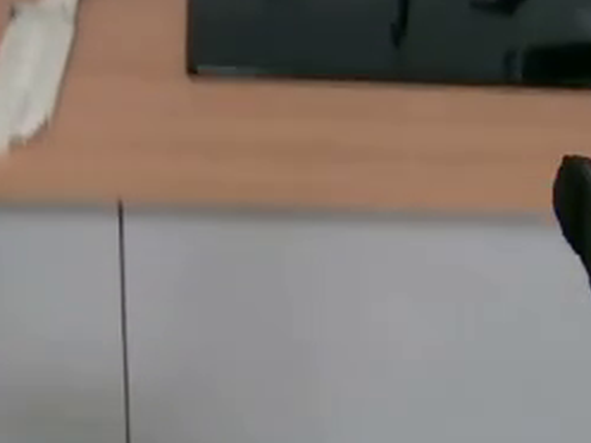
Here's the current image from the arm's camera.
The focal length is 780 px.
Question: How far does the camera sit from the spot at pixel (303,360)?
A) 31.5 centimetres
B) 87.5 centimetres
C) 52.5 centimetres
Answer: C

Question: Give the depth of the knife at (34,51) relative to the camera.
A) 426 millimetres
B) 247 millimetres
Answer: A

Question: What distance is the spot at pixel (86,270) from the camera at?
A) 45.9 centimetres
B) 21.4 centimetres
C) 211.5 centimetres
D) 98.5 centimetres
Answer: A

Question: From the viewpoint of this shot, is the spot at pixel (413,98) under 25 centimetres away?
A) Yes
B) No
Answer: B

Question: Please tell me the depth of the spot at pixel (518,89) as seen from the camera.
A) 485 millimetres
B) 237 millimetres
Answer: A

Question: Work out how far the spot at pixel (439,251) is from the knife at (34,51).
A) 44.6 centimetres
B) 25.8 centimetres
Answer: B

